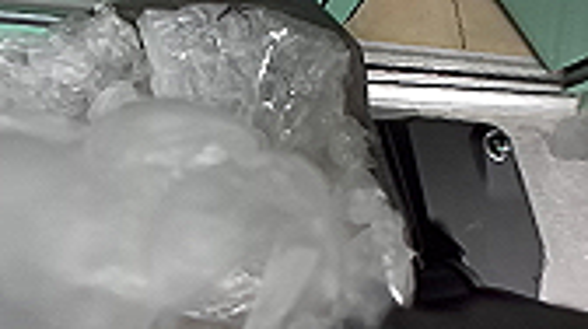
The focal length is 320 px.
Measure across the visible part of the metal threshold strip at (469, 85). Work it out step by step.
Actual span ≈ 18.2 cm
Endpoints: (469, 54), (469, 110)
Span in pixels = 110 − 54 = 56 px
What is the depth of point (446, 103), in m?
0.94
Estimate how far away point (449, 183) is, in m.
0.54
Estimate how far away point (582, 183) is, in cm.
108.9
